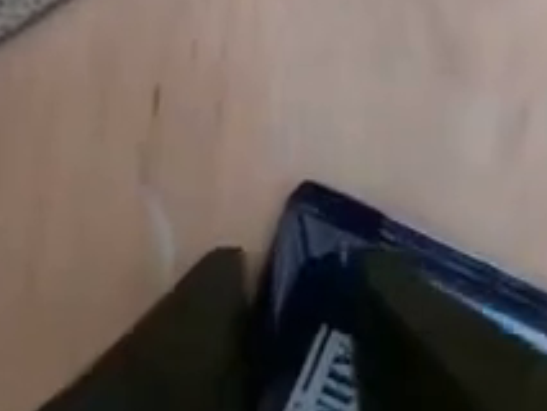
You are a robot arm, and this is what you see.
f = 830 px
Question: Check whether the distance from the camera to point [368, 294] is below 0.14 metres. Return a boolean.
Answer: True

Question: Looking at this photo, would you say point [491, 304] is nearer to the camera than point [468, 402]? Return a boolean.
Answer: False

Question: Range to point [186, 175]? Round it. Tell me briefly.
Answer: The z-distance from the camera to point [186, 175] is 0.09 metres.

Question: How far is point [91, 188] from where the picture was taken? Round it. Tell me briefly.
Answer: Looking through the camera, point [91, 188] is about 0.09 metres away.

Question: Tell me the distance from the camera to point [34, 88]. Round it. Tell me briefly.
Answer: In camera coordinates, point [34, 88] has a depth of 0.09 metres.

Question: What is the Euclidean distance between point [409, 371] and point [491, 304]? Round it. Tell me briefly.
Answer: Point [409, 371] and point [491, 304] sit about 0.02 metres from each other.

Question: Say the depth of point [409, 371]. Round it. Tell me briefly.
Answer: The photo places point [409, 371] at a depth of 0.08 metres.

